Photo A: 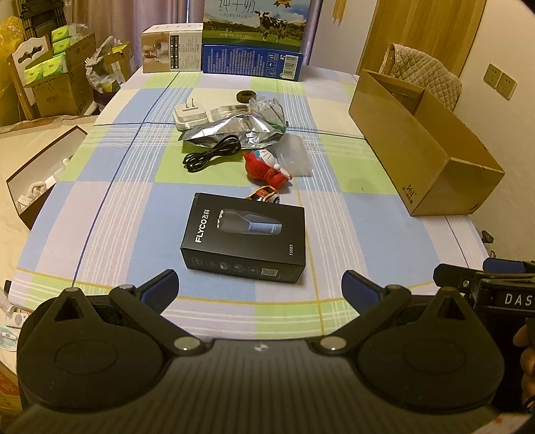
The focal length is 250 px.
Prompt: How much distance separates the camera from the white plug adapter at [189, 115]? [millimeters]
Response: Close to 431 millimeters.

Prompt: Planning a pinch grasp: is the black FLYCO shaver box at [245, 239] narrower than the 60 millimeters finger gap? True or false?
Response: False.

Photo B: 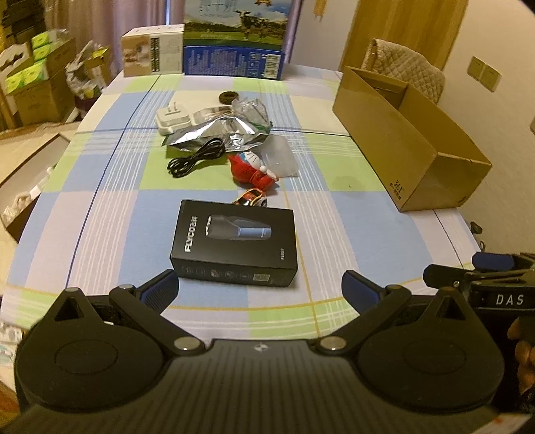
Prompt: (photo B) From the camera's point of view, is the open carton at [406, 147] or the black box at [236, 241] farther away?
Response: The open carton, it's more distant.

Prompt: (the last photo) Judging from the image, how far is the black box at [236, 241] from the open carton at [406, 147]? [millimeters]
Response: Straight line: 306 millimeters.

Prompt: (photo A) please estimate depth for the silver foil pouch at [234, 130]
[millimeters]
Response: Close to 400 millimeters.

